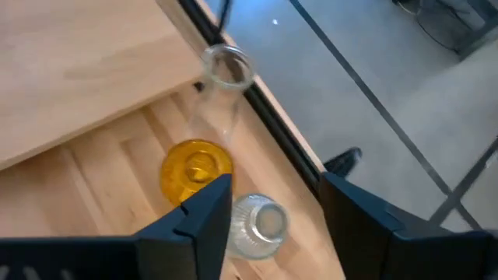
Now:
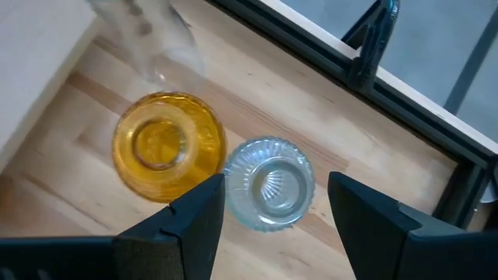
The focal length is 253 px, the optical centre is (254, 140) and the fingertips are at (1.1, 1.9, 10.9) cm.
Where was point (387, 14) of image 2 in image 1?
[352, 159]
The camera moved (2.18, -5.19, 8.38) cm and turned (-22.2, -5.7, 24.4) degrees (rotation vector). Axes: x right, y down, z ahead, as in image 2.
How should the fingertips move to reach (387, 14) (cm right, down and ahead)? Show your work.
Match in image 1: (352, 159)
Lens distortion: small
Corrected for the turn = (352, 159) rotated by (22.2, 5.7, -24.4) degrees = (368, 4)
Disparity in x = 368 − 387 = -19 px
Pixels from centre = 368 − 254 = 114 px
Depth = (focal length × move right − pixels from centre × move ahead) ÷ disparity = (253 × 2.18 − 114 × 8.38) ÷ (-19) = (551.54 − 955.32) ÷ (-19) = -403.78 ÷ (-19) = 21.3 cm
Right of the camera ≈ 11.5 cm
Down from the camera ≈ -10.8 cm
Offset = (right, down, depth) − fingertips = (11.5, -10.8, 21.3) − (1.1, 1.9, 10.9) = (10.4, -12.7, 10.4) cm
Between the fingers? no
